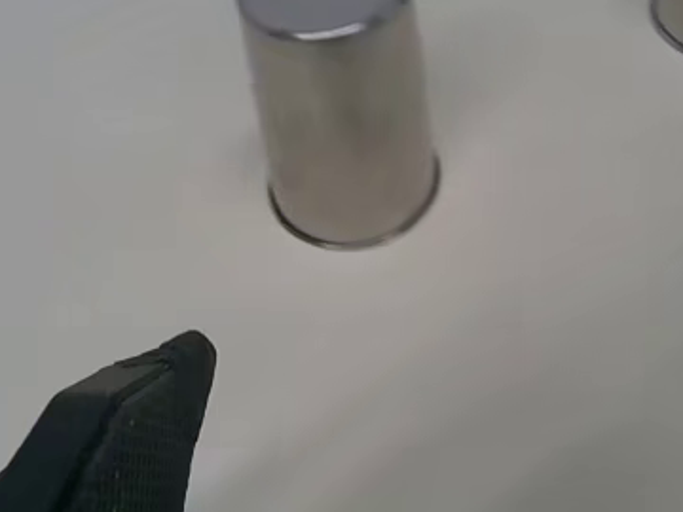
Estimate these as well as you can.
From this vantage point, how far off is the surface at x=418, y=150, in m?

0.24

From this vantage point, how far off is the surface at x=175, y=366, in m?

0.09

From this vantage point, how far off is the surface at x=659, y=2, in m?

0.29

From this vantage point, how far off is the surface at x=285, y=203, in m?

0.25

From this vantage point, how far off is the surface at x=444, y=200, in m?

0.25

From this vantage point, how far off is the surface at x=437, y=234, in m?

0.25

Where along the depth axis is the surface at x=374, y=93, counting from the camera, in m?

0.21

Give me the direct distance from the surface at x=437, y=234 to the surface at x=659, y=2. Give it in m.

0.14

